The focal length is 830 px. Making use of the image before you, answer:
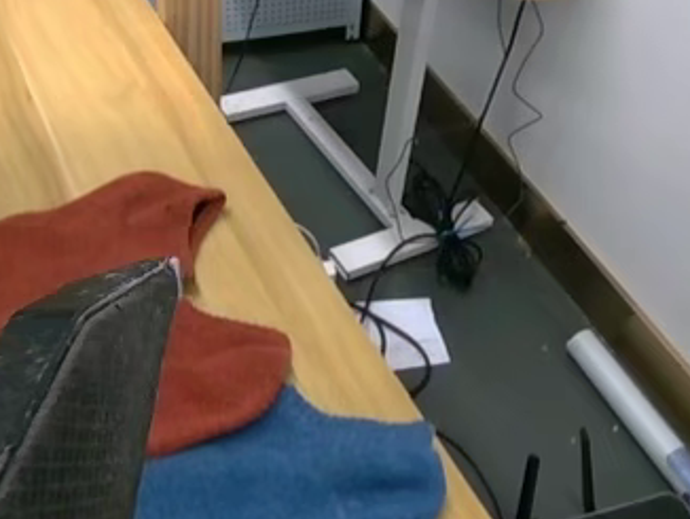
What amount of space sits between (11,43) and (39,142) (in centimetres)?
11.0

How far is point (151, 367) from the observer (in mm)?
98

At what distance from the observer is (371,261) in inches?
51.95

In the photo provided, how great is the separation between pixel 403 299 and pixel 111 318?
3.961 ft

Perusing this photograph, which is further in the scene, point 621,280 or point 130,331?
point 621,280

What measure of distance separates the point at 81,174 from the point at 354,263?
2.889 feet

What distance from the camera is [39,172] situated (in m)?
0.45

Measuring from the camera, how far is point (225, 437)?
34.3 centimetres

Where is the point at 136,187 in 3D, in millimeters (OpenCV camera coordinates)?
(-109, -38, 438)

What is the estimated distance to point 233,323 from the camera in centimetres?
38.0

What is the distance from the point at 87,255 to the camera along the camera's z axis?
404mm

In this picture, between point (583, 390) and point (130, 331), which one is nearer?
point (130, 331)

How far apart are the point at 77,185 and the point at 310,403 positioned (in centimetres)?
18.7

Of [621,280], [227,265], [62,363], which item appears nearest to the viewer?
[62,363]

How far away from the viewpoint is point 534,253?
1372 millimetres

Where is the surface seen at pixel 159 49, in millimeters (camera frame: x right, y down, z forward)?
(-124, -141, 549)

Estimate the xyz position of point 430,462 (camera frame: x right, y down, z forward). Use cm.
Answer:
(3.5, 8.1, 33.5)

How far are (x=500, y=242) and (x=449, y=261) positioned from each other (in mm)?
119

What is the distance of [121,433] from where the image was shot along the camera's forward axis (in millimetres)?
87

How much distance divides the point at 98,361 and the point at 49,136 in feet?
1.40

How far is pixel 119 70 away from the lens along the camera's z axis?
52.8cm

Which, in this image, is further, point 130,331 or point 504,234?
point 504,234

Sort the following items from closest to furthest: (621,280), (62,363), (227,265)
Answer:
(62,363)
(227,265)
(621,280)
